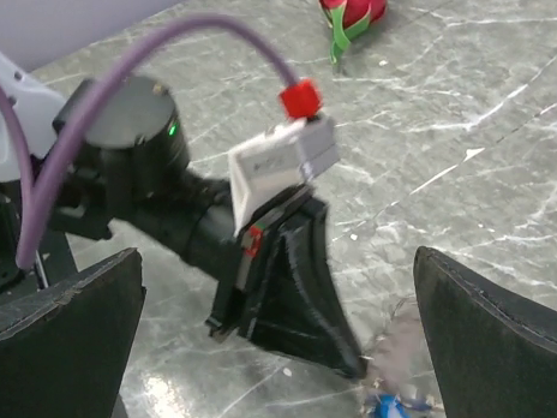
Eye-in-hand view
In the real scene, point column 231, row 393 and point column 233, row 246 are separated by 18 centimetres, point to point.
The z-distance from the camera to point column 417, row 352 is 39 centimetres.
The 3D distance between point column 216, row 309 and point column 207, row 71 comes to 42 centimetres.
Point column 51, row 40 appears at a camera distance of 72 centimetres.
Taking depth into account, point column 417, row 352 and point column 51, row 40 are 68 centimetres apart.
